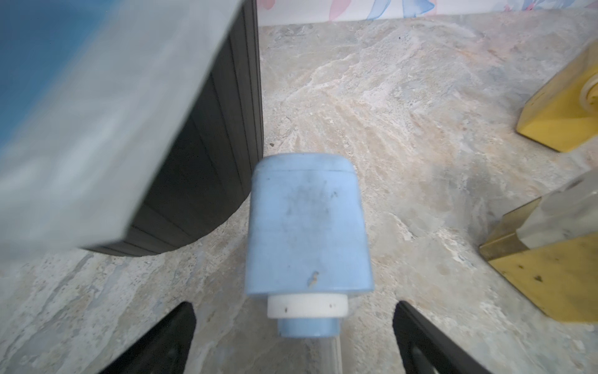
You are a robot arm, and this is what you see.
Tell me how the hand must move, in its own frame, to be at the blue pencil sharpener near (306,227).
0.5 cm to the right, 3.6 cm up, 0.9 cm forward

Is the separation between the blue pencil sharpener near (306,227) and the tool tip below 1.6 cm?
No

